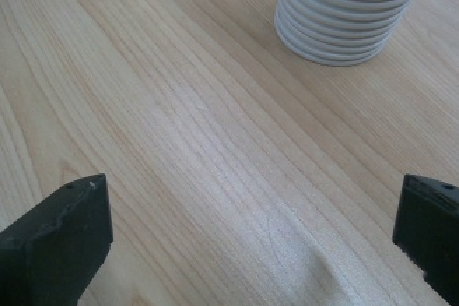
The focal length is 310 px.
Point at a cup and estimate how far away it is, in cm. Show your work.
Location: (335, 31)
Edge pixels: (277, 32), (391, 32)
Apparent size = 391 - 277 = 114 px
Real size ≈ 6.4 cm
Distance = focal length * real size / apparent size = 310 * 6.4 / 114 = 17.4 cm
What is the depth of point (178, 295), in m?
0.121
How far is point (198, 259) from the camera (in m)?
0.128
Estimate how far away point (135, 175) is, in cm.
14.5
